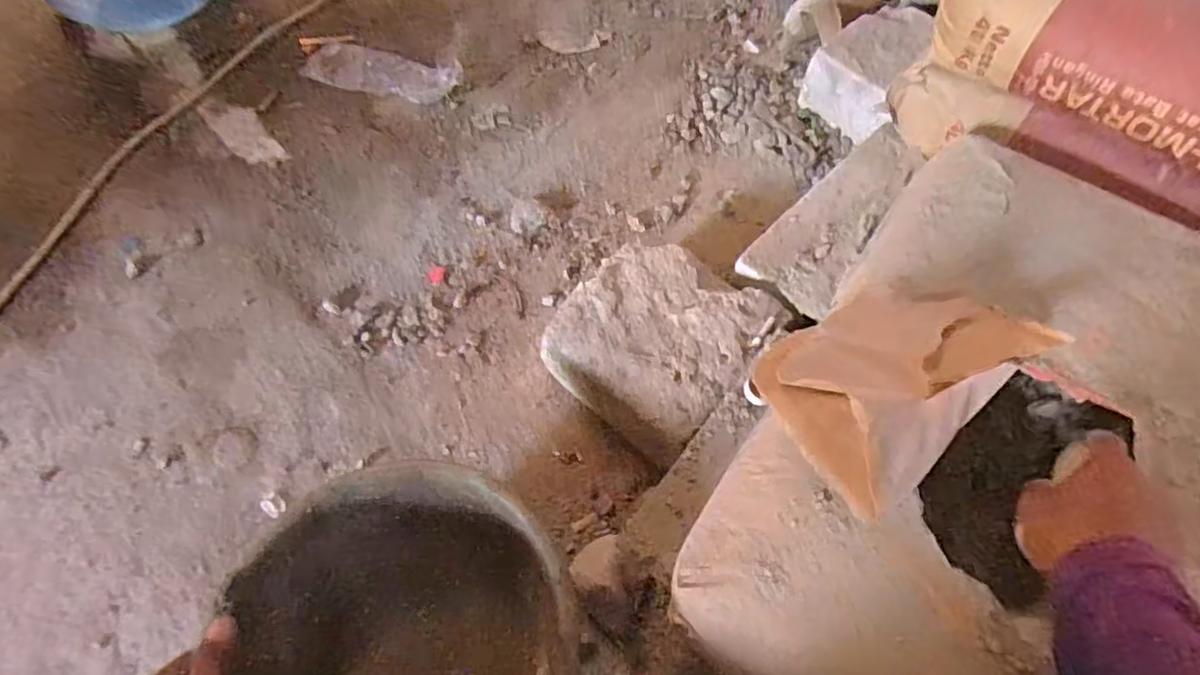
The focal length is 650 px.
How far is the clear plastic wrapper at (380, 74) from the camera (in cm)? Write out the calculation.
Edges: (306, 59), (459, 84)
Actual span ≈ 22.9 cm
Span in pixels = sqrt((459 - 306)^2 + (84 - 59)^2) = 155 px
Distance from the camera = focal length * actual span / span in pixels = 650 * 22.9 / 155 = 96.0 cm
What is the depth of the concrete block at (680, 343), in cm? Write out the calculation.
Edges: (768, 292), (636, 449)
Actual span ≈ 22.2 cm
Span in pixels = sqrt((768 - 636)^2 + (449 - 292)^2) = 205 px
Distance from the camera = focal length * actual span / span in pixels = 650 * 22.2 / 205 = 70.4 cm
